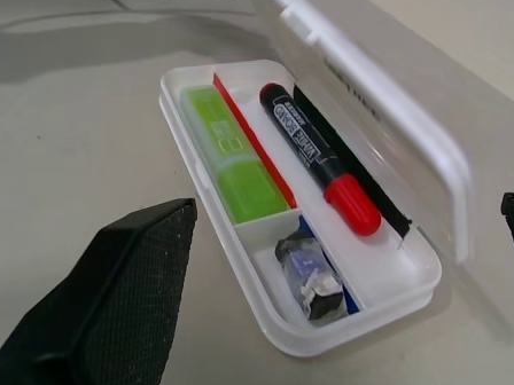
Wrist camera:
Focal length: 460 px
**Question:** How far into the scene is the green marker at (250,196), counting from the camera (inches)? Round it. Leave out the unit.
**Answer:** 10

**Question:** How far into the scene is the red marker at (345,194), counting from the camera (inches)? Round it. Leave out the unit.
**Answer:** 10

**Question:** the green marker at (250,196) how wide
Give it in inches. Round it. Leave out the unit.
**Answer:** 1

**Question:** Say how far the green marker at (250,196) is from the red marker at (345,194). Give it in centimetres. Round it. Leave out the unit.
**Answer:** 5

